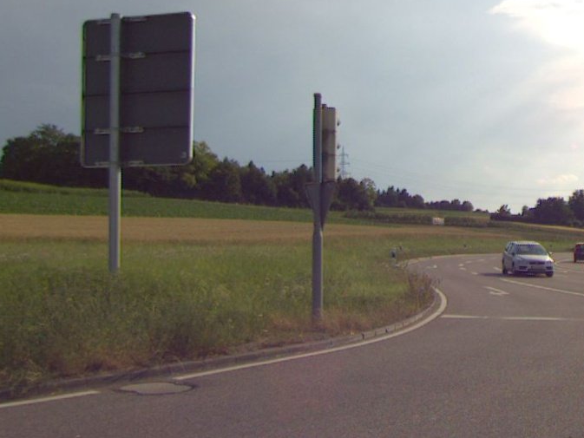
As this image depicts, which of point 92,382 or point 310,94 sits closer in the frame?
point 92,382

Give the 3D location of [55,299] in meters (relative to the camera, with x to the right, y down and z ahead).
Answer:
(-2.34, 0.80, 9.44)

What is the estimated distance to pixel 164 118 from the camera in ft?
50.4

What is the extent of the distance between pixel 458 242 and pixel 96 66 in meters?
59.2

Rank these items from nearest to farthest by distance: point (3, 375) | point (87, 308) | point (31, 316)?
point (3, 375) → point (87, 308) → point (31, 316)

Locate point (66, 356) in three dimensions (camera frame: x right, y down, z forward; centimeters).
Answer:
(-216, 131, 910)

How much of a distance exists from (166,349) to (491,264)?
1256 inches

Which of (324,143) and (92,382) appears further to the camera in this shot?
(324,143)

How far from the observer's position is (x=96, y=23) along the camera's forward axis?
1615 centimetres

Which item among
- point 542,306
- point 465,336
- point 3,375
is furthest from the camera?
point 542,306

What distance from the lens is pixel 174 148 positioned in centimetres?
1536

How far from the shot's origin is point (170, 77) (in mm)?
15357

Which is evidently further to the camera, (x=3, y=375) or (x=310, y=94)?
(x=310, y=94)

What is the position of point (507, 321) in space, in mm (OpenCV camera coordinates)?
(3651, 1700, 14244)

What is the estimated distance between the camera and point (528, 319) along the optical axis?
570 inches

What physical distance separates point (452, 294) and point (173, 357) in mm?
12048

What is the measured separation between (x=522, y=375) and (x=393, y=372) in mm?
1420

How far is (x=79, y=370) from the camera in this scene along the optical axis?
9033 millimetres

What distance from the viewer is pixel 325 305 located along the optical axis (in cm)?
1443

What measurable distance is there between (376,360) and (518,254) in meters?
28.2

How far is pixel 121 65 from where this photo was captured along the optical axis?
15.9m

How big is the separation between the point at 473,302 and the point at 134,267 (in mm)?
7257

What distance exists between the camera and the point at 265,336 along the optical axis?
11.4 m
